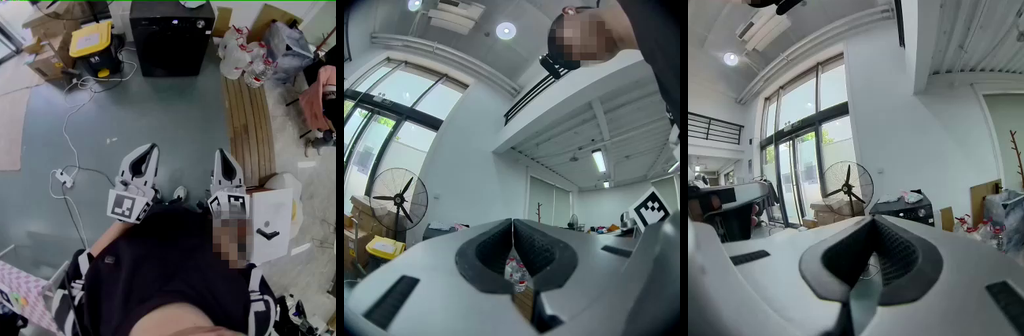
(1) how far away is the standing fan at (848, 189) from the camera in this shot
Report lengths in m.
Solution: Close to 1.64 meters.
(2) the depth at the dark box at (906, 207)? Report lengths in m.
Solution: Approximately 0.94 meters.
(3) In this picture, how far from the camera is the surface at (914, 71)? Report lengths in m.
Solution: 1.04 meters or so.
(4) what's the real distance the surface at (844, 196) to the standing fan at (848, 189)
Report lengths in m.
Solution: Roughly 0.13 meters.
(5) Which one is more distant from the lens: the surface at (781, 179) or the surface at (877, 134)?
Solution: The surface at (781, 179), it's more distant.
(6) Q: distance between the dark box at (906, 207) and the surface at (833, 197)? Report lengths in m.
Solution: They're about 1.03 meters apart.
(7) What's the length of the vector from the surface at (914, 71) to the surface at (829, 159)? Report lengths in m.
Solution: It's about 2.12 meters.
